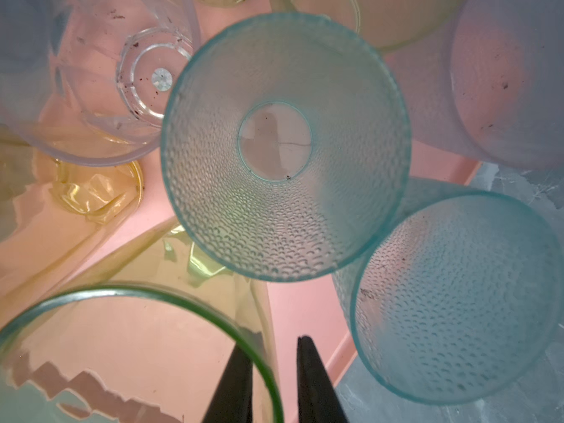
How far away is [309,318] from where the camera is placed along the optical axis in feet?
0.772

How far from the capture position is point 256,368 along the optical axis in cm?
8.4

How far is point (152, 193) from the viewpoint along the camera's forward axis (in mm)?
204

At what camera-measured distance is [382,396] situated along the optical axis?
0.263m

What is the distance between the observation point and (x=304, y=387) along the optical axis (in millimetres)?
76

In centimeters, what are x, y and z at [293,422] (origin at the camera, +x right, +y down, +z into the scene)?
(1.0, 16.9, 25.8)

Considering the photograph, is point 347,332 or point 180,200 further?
point 347,332

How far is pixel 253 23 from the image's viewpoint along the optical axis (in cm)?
7.8

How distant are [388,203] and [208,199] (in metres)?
0.059

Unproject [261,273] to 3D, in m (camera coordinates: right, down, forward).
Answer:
(-0.007, 0.019, 0.097)

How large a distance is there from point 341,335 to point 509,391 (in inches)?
6.68

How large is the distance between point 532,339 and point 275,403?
10.0 cm

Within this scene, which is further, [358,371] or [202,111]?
[358,371]

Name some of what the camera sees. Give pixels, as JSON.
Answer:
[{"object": "tall green-rimmed glass", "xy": [125, 373]}]

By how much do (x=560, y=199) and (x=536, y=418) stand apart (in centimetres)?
19.5

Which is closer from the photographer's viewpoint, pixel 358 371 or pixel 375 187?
pixel 375 187

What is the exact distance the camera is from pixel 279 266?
0.097m

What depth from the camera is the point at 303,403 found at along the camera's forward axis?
0.252 feet
